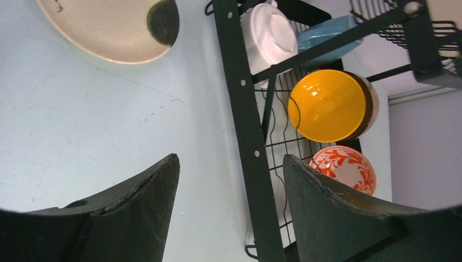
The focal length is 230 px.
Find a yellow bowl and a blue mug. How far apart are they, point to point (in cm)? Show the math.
Yellow bowl: pixel (328, 98), depth ≈ 41.4 cm
Blue mug: pixel (328, 29), depth ≈ 39.1 cm
Offset in the image plane ≈ 11.3 cm
Depth offset = 41.4 − 39.1 = 2.3 cm
Straight-line distance = √(offset in the image plane² + depth offset²) = √(11.3² + 2.3²) = 11.5 cm
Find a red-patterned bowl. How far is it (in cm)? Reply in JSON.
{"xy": [337, 161], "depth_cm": 44.0}
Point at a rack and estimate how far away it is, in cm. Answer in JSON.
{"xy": [396, 20], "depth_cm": 17.7}
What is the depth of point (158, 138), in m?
0.286
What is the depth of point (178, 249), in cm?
27.9
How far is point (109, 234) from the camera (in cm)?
6.7
